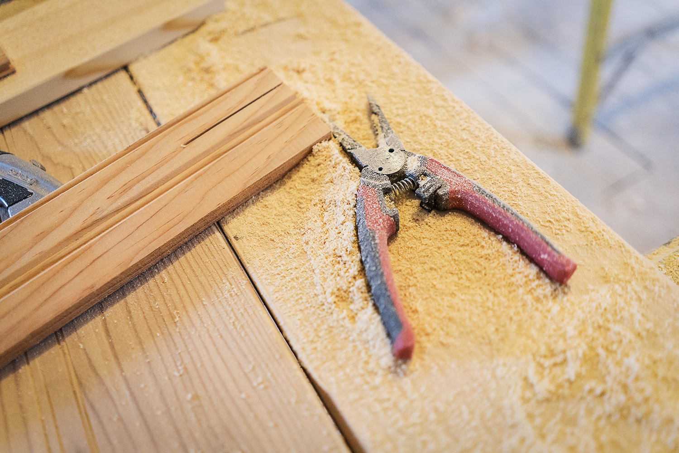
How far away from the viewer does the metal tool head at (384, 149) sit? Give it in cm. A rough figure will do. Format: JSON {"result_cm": 32}
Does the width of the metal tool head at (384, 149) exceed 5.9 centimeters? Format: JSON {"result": false}
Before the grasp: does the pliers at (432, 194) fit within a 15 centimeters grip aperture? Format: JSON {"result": true}
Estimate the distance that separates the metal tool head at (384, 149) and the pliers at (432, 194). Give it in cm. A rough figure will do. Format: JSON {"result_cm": 5}
